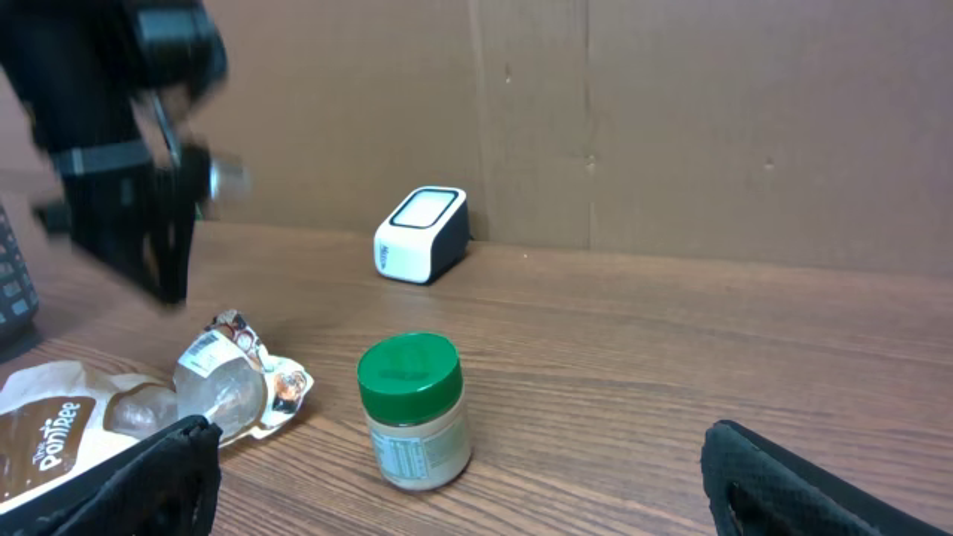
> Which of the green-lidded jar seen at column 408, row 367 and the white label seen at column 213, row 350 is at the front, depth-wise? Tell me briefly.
Closer: the green-lidded jar
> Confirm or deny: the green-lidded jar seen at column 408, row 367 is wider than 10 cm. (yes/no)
no
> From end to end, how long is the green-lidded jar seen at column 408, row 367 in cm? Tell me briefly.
10.0 cm.
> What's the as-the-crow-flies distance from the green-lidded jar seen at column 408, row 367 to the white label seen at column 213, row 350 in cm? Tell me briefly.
roughly 20.7 cm
